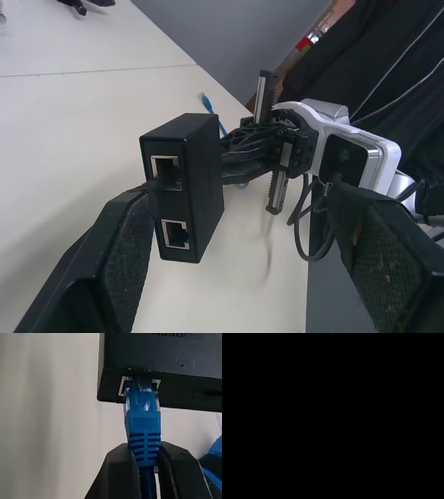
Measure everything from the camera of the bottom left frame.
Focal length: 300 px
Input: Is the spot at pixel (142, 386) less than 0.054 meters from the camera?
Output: no
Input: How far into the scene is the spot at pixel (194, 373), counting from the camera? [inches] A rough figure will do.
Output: It's roughly 4 inches from the lens.
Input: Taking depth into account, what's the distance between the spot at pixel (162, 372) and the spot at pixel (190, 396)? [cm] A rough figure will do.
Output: roughly 2 centimeters
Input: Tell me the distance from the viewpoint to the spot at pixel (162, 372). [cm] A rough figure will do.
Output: I'd estimate 10 centimeters.
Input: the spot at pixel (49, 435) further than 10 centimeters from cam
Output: yes
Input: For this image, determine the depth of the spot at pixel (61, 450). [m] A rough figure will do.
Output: 0.23 meters, roughly.
